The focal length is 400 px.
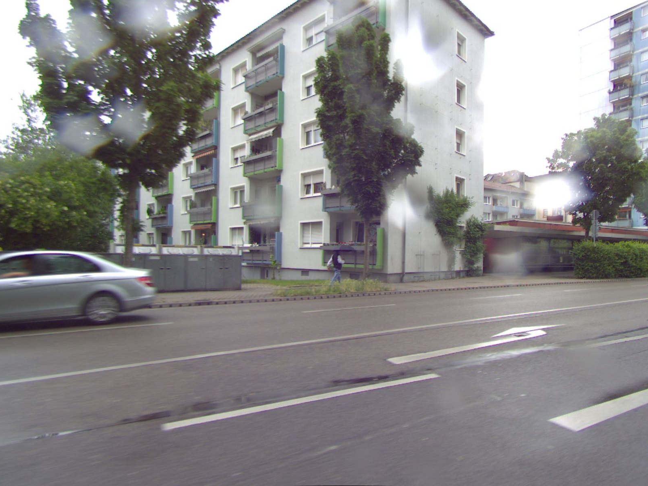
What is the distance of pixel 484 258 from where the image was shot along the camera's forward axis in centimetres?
3059

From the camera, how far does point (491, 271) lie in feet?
82.5

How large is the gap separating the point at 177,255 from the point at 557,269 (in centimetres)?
2647

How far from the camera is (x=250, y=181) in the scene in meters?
27.3

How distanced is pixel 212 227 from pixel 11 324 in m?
26.0

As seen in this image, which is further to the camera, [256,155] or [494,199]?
[494,199]

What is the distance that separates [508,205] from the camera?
7123 cm

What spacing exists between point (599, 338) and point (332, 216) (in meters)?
15.9

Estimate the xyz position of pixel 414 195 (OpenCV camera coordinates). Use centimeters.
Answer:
(464, -231, 2024)

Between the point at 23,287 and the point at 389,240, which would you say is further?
the point at 389,240

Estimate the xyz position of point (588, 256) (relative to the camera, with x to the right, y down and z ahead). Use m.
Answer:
(16.34, 0.79, 23.82)

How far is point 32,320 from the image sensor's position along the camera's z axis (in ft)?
26.3

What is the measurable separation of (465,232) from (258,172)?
45.1 ft

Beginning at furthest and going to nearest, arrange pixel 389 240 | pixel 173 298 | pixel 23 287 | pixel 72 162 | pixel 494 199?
pixel 494 199, pixel 72 162, pixel 389 240, pixel 173 298, pixel 23 287

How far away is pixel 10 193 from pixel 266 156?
12.4 m

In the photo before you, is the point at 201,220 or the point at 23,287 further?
the point at 201,220

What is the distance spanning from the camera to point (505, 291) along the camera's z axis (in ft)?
46.3

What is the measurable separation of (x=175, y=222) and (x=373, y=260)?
22.4m

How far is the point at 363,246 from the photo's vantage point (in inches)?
611

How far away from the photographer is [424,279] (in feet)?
61.6

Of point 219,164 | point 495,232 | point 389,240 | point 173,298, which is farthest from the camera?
point 219,164

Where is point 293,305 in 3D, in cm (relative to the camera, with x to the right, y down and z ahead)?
(-78, 156, 1038)

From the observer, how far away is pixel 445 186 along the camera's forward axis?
22.4m
